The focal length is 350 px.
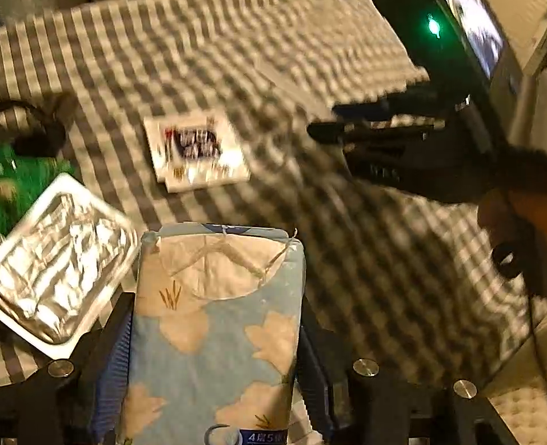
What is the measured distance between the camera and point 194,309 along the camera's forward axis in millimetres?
95

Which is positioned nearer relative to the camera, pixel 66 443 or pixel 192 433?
pixel 66 443

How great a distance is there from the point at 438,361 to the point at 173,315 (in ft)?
0.606

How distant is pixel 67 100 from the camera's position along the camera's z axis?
203mm

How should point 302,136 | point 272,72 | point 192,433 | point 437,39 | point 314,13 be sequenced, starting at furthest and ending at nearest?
point 314,13 → point 272,72 → point 302,136 → point 437,39 → point 192,433

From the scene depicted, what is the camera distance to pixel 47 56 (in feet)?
0.769

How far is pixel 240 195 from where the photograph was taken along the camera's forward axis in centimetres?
22.8

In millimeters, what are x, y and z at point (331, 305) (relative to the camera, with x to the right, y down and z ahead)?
(35, 48, 204)

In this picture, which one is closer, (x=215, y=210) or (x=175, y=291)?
(x=175, y=291)

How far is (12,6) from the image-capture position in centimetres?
85.4

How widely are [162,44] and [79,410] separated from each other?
0.306m

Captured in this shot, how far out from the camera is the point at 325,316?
19.9cm

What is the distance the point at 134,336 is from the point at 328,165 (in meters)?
0.197

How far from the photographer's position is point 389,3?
0.121m

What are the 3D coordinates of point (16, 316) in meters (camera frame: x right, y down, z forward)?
(-0.128, 0.050, 0.140)

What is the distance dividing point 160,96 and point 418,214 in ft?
0.720

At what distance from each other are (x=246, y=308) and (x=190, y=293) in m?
0.016

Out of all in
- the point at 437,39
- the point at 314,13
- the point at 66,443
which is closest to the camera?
the point at 66,443

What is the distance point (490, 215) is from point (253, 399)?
14.2 cm

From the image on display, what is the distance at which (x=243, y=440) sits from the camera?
0.082 m

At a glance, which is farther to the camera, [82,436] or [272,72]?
[272,72]

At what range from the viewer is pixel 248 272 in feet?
0.330

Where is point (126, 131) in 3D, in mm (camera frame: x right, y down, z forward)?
(-102, -65, 227)
